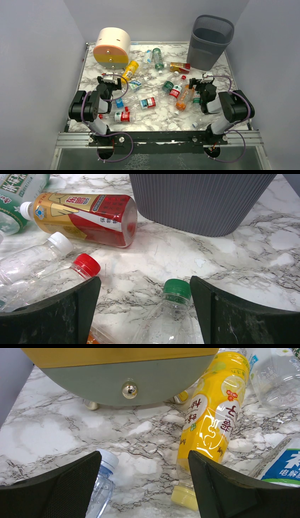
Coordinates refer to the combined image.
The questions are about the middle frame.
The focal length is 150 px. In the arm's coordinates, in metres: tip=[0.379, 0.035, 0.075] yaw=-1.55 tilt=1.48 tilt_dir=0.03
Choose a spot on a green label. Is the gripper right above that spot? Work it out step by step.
Green label: at (21, 188)
Where the gripper would land: (147, 301)
Gap right in the picture: about -0.216 m
Gap up in the picture: about 0.184 m
Picture right, in the arm's axes = (cos(yaw), sin(yaw)) = (cos(-1.55), sin(-1.55)) = (0.021, -1.000)
Picture up, in the arm's axes = (-sin(yaw), cos(yaw)) = (1.000, 0.021)
Move = gap right * picture right + gap up * picture up = -0.216 * (0.021, -1.000) + 0.184 * (1.000, 0.021) = (0.179, 0.220) m
New position = tip + move = (0.379, 0.035) + (0.179, 0.220) = (0.558, 0.255) m
Length of the move = sqrt(0.179^2 + 0.220^2) = 0.284 m
Lined up (within 0.02 m)? 0.284 >= 0.02, so no
